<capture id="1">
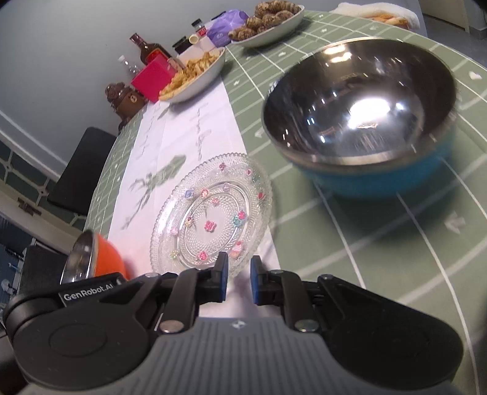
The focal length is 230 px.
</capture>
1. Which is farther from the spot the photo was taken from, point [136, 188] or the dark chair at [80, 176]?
dark chair at [80, 176]
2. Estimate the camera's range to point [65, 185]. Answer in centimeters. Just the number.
58.4
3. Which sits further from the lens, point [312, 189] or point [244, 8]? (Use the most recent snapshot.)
point [244, 8]
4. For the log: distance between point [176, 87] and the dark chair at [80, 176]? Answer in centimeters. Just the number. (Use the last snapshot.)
46.8
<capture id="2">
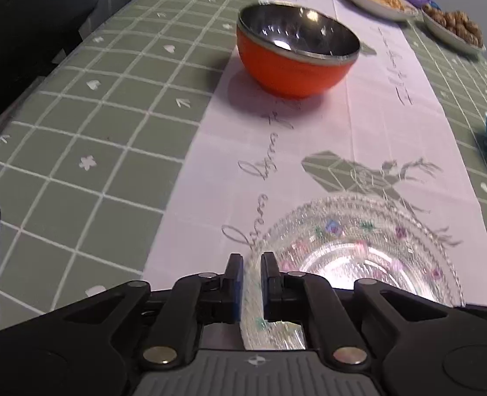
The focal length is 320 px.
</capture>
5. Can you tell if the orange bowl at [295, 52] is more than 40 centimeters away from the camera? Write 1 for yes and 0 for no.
0
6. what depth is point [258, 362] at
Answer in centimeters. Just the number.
6.0
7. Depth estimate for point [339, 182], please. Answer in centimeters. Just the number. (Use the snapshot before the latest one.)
10.7
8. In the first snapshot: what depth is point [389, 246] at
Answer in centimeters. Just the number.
12.3
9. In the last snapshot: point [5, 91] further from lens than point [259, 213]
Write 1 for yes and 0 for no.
1
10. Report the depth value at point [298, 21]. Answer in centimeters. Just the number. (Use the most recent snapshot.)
32.4
